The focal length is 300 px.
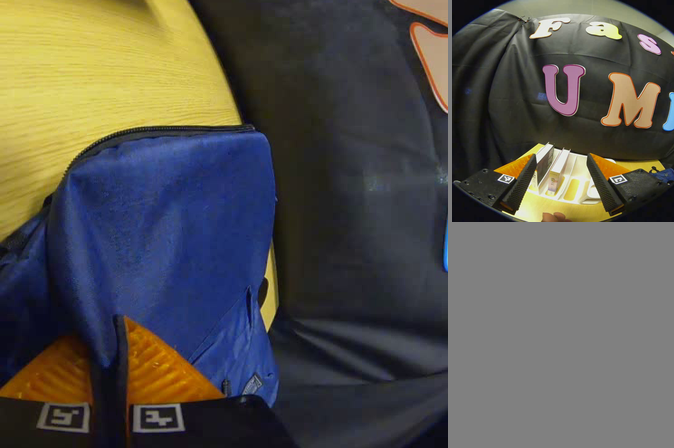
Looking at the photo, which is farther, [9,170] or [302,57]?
[302,57]

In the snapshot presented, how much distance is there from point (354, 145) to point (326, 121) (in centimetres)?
6.0

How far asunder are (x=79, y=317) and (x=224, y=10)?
532 millimetres

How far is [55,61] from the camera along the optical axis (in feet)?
0.470

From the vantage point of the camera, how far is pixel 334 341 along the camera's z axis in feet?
1.873

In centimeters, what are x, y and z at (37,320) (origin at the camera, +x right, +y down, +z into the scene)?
(-7.6, 5.0, 10.1)

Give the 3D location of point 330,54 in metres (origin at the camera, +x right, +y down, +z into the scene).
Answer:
(0.193, -0.272, 0.356)

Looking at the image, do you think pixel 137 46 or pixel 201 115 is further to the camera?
pixel 201 115

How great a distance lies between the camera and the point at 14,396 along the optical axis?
0.195 ft

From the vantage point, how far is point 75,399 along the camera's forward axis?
6.9 centimetres

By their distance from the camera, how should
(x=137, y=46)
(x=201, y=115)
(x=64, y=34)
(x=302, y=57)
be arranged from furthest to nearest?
(x=302, y=57), (x=201, y=115), (x=137, y=46), (x=64, y=34)

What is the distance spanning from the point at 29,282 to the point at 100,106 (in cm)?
15.0

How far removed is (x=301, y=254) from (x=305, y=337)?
22.9 cm

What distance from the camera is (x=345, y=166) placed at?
436 mm

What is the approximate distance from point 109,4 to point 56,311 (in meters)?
0.308

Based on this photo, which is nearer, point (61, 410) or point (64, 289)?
point (61, 410)

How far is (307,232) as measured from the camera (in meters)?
0.517

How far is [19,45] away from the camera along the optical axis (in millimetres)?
116

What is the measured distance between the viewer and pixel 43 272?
101 mm

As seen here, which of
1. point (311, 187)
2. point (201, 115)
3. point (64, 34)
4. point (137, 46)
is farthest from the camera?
point (311, 187)

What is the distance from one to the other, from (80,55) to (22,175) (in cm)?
12.5

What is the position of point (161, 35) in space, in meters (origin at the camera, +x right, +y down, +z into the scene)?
(-0.050, -0.247, 0.270)

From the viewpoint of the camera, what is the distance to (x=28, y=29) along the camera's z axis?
0.396 feet
